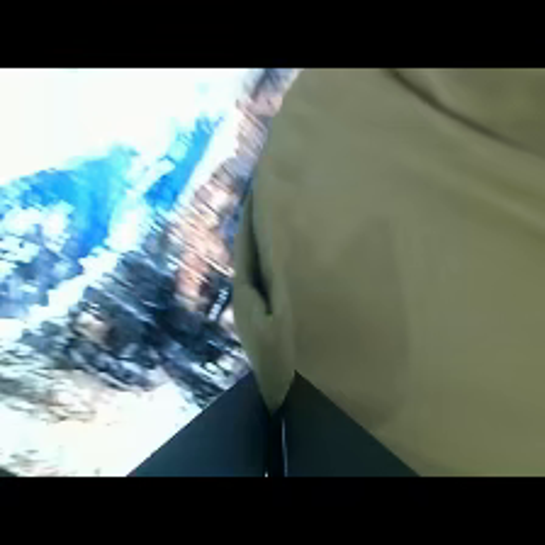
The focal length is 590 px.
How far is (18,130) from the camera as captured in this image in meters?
0.26

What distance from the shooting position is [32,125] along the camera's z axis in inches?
10.09
